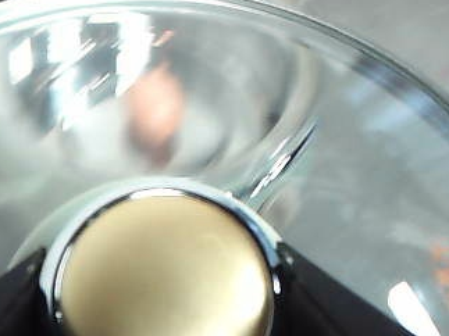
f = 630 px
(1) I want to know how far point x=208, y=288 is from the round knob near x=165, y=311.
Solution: roughly 0.8 cm
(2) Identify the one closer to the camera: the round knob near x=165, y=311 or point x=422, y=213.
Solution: the round knob near x=165, y=311
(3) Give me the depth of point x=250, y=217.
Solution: roughly 11.6 cm
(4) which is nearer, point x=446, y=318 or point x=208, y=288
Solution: point x=208, y=288
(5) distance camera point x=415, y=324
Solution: roughly 18.7 cm
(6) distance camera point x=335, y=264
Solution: roughly 20.0 cm
